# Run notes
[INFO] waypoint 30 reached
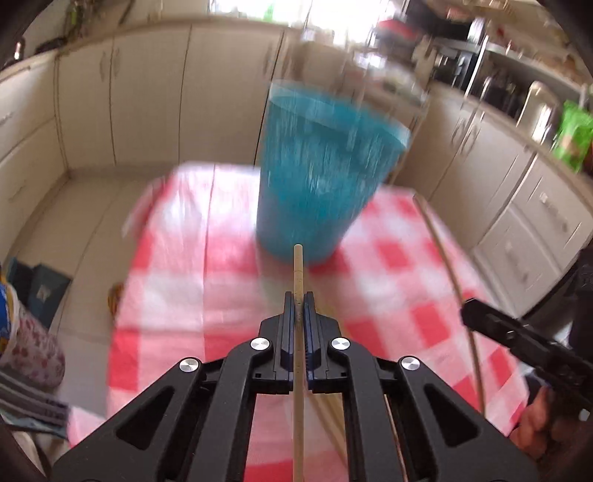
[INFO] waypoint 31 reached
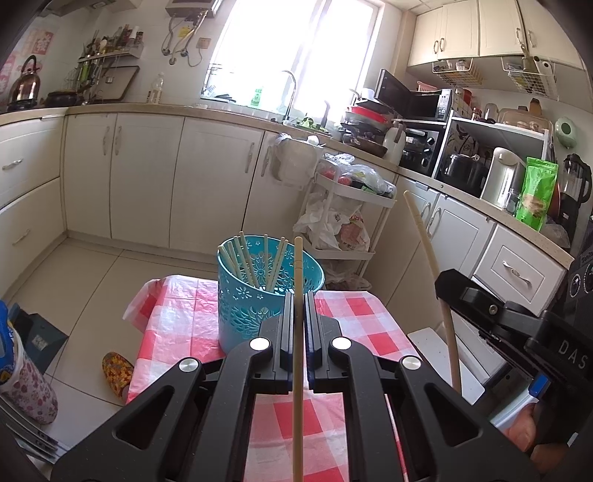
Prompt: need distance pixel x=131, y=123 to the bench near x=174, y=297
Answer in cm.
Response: Approx. 90.9 cm

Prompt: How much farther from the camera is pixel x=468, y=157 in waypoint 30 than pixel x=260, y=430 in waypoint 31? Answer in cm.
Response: 47.6 cm

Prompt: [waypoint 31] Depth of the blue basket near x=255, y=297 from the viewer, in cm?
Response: Approx. 22.7 cm

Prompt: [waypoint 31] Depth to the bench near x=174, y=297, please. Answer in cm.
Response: Approx. 36.3 cm

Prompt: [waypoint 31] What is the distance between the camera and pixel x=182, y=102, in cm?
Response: Approx. 115.9 cm

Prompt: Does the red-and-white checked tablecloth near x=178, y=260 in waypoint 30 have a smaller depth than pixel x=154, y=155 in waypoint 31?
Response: Yes

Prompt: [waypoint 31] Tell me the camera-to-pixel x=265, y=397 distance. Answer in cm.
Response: Approx. 25.6 cm

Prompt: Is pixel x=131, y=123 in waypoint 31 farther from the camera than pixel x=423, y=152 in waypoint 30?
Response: No

